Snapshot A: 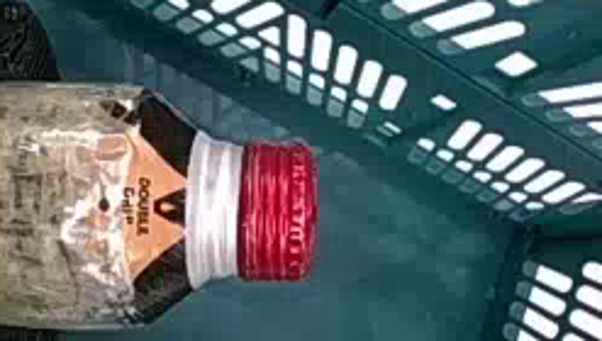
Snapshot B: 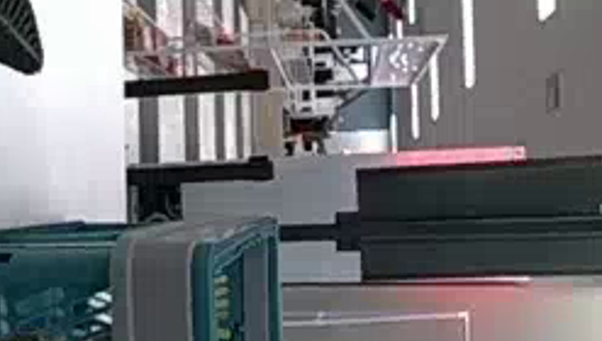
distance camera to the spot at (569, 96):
388.5 cm
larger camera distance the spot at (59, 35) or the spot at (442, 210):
the spot at (442, 210)
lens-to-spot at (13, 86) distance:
51.0 cm
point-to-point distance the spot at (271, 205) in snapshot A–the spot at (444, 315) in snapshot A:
24.2 cm
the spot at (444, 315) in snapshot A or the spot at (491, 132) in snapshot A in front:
the spot at (491, 132) in snapshot A
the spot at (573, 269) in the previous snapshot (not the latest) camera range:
31.0 cm
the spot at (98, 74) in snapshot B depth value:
70.6 cm
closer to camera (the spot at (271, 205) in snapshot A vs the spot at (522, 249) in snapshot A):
the spot at (271, 205) in snapshot A
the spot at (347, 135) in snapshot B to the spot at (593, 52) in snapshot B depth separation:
353.7 cm
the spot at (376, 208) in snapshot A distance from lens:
33.7 cm
